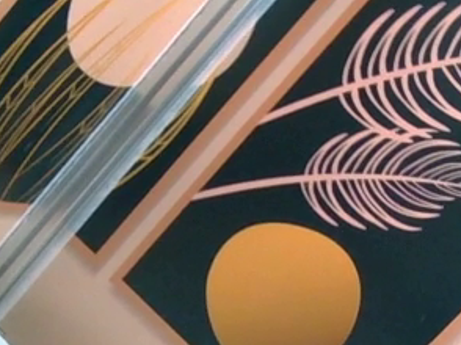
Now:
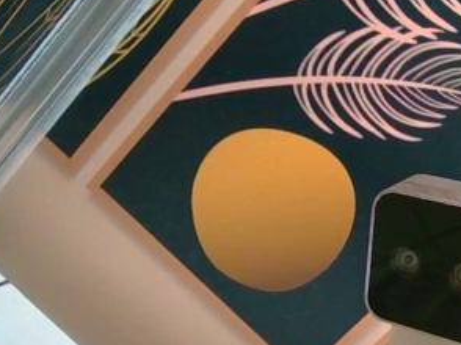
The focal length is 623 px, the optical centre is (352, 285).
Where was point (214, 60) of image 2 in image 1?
[228, 163]
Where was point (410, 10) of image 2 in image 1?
[405, 113]
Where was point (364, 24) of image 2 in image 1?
[364, 127]
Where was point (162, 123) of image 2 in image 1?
[180, 220]
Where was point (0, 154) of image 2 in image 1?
[33, 251]
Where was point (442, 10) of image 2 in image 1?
[435, 112]
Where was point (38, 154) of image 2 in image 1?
[67, 251]
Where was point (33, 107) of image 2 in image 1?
[65, 208]
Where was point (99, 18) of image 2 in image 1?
[127, 129]
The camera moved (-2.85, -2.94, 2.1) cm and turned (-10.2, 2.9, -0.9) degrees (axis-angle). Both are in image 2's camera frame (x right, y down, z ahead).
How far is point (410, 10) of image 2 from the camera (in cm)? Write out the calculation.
Same point in image 1: (405, 113)
Lens distortion: small
Without the rotation = (405, 113) rotated by (10.2, -2.9, 0.9) degrees = (380, -12)
Parallax in x = 380 - 410 = -30 px
Pixels from centre = 380 - 352 = 28 px
Depth = (focal length * move right - pixels from centre * move ahead) / parallax = (623 * (-2.85) - 28 * 2.1) / (-30) = (-1775.55 - 58.8) / (-30) = -1834.35 / (-30) = 61.1 cm
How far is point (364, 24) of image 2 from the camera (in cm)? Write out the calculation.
Same point in image 1: (364, 127)
Lens distortion: small
Without the rotation = (364, 127) rotated by (10.2, -2.9, 0.9) degrees = (336, 2)
Parallax in x = 336 - 364 = -28 px
Pixels from centre = 336 - 352 = -16 px
Depth = (focal length * move right - pixels from centre * move ahead) / parallax = (623 * (-2.85) - (-16) * 2.1) / (-28) = (-1775.55 - (-33.6)) / (-28) = -1741.95 / (-28) = 62.2 cm
